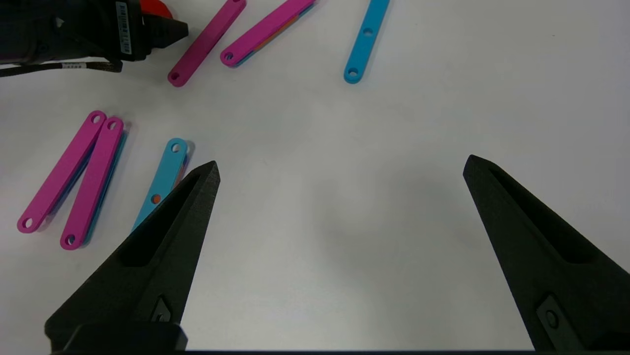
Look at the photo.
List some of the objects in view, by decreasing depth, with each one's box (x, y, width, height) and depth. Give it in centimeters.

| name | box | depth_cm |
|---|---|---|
| magenta plastic strip | [167, 0, 80, 87] | 33.1 |
| magenta plastic strip | [220, 0, 95, 67] | 32.7 |
| blue plastic strip | [344, 0, 46, 84] | 31.2 |
| blue plastic strip | [132, 138, 56, 93] | 29.3 |
| magenta plastic strip | [17, 111, 90, 122] | 29.2 |
| magenta plastic strip | [60, 117, 64, 133] | 28.1 |

